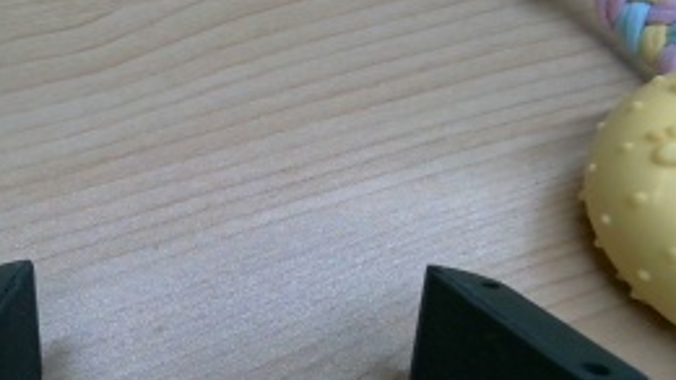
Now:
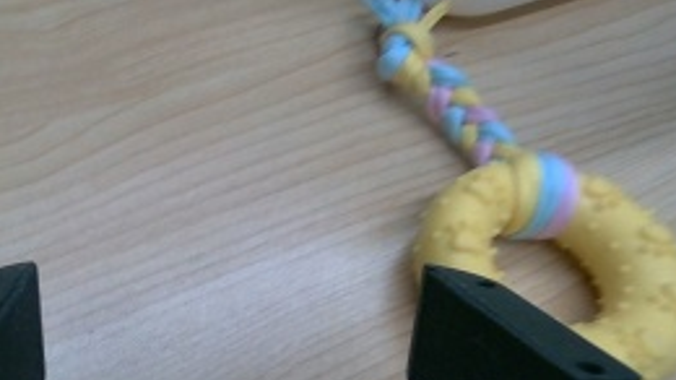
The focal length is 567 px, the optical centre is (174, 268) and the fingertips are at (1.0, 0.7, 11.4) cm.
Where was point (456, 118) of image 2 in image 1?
[637, 17]
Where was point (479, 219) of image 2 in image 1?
out of view
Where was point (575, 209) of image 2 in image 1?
out of view
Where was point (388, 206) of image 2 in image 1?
[539, 125]
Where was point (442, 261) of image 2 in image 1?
[634, 183]
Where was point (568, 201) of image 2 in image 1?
out of view
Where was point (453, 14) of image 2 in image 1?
out of view
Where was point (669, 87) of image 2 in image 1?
out of view
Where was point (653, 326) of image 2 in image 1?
out of view
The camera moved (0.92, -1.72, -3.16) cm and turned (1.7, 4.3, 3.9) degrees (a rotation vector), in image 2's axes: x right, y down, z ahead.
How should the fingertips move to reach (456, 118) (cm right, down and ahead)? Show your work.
In image 1: (637, 17)
Lens distortion: small
Without the rotation = (637, 17) rotated by (-1.7, -4.3, -3.9) degrees = (549, 22)
Disparity in y = 22 − 118 = -96 px
Pixels from centre = 22 − 268 = -246 px
Depth = (focal length × move down − pixels from centre × move ahead) / disparity = (567 × (-1.72) − (-246) × (-3.16)) / (-96) = (-975.24 − 777.36) / (-96) = -1752.6 / (-96) = 18.3 cm
Right of the camera = (x − centre x) × depth / focal length = (456 − 174) × 18.3 / 567 = 9.1 cm
Down from the camera = (y − centre y) × depth / focal length = (118 − 268) × 18.3 / 567 = -4.8 cm
Offset = (right, down, depth) − fingertips = (9.1, -4.8, 18.3) − (1.0, 0.7, 11.4) = (8.1, -5.5, 6.9) cm
Between the fingers? no
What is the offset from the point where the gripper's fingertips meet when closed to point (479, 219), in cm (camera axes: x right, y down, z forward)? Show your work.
In image 1: out of view, so can't triangulate
Estimated depth ≈ 14.5 cm
Right of the camera = (x − centre x) × depth / focal length = (479 − 174) × 14.5 / 567 = 7.8 cm
Down from the camera = (y − centre y) × depth / focal length = (219 − 268) × 14.5 / 567 = -1.3 cm
Offset = (right, down, depth) − fingertips = (7.8, -1.3, 14.5) − (1.0, 0.7, 11.4) = (6.8, -2.0, 3.1) cm
Between the fingers? no
